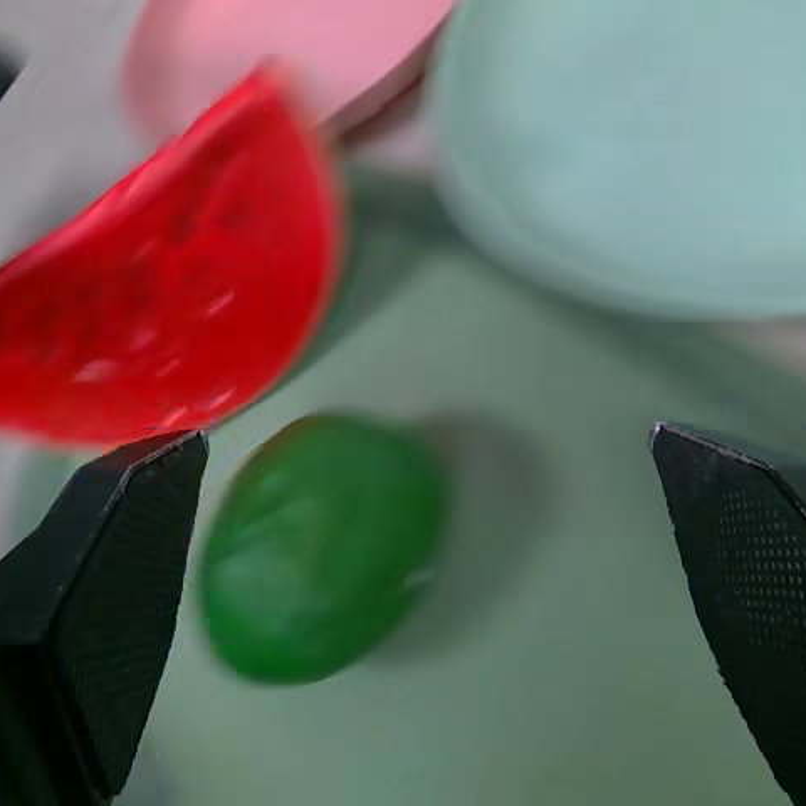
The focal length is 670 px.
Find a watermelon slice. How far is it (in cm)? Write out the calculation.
Pixel: (157, 311)
Endpoints: (74, 220), (222, 417)
Apparent size = √((222 - 74)² + (417 - 220)²) = 246 px
Real size ≈ 7.9 cm
Depth = focal length · real size / apparent size = 670 · 7.9 / 246 = 21.5 cm
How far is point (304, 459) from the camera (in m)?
0.157
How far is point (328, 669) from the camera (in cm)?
14.8
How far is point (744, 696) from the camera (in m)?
0.077
